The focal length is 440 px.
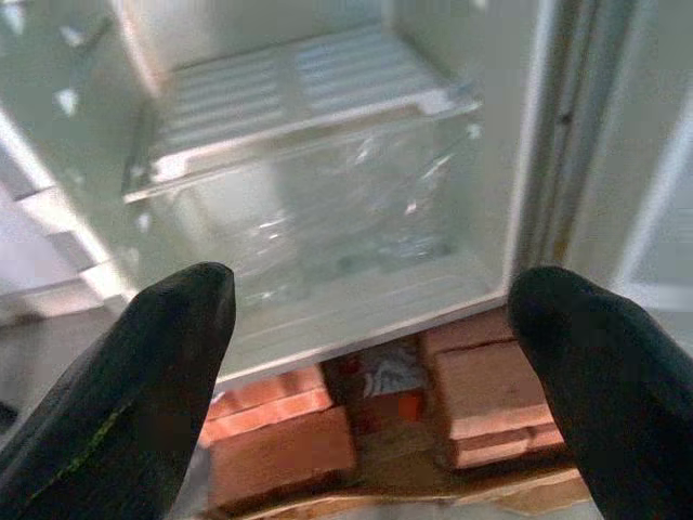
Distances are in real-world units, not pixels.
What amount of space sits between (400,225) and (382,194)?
0.189ft

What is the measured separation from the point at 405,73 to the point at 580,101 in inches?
6.92

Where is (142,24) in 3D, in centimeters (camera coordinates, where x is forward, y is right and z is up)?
(55.8, -26.6, 29.9)

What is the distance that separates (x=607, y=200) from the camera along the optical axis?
34.0cm

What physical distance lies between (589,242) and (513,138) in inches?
4.76

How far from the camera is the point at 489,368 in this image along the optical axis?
1.788 ft

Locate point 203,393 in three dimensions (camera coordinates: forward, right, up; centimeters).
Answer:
(8.1, -2.7, -2.5)

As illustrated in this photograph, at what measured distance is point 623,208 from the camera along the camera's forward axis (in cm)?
32.2

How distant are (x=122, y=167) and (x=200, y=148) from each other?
91 millimetres

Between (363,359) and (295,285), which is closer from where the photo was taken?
(295,285)

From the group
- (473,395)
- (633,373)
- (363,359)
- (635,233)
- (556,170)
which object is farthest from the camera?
(363,359)

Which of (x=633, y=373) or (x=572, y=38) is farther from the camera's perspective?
(x=572, y=38)

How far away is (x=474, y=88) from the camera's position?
0.443 meters

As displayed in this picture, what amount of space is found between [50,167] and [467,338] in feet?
1.577

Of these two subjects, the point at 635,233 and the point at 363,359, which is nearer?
the point at 635,233

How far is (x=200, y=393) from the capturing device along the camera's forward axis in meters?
0.080

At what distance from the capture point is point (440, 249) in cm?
60.5

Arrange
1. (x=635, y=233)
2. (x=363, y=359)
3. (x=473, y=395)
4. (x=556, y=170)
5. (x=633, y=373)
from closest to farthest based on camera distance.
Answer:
(x=633, y=373) < (x=635, y=233) < (x=556, y=170) < (x=473, y=395) < (x=363, y=359)

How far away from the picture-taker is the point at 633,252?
0.323 meters

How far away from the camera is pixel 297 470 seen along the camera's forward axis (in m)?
0.622

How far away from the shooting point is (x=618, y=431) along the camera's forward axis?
0.067 m

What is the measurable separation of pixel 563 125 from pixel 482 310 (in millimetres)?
270

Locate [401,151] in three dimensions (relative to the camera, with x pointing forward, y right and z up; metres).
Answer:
(0.487, 0.054, 0.119)
